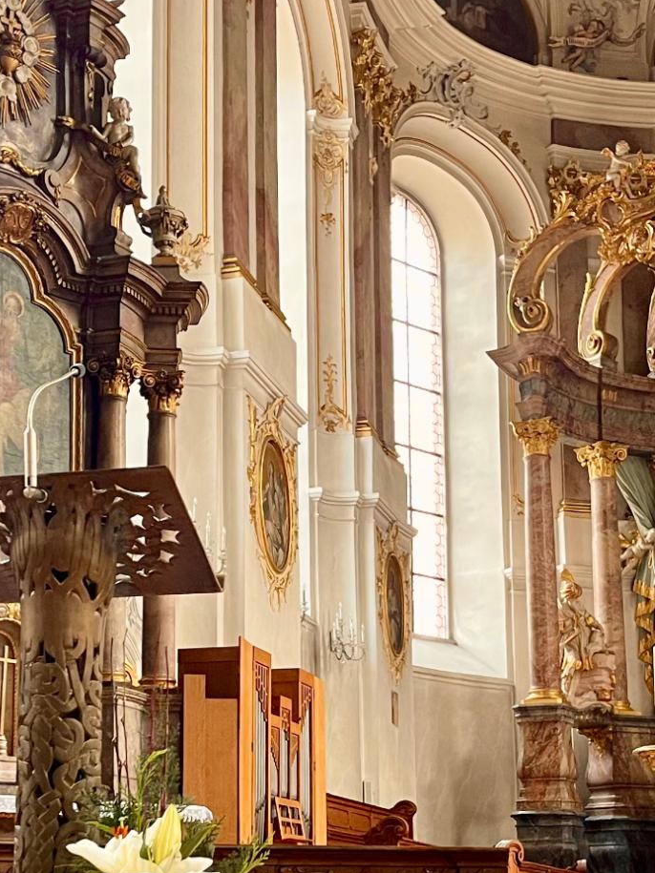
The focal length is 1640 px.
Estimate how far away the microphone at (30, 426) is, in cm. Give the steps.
Edges: (74, 363), (28, 499)
Real span parallel to the image plane ≈ 35.5 cm
Span in pixels = √((74 − 28)² + (499 − 363)²) = 144 px
Distance from the camera = focal length × real span ÷ span in pixels = 1640 × 35.5 ÷ 144 = 404.3 cm
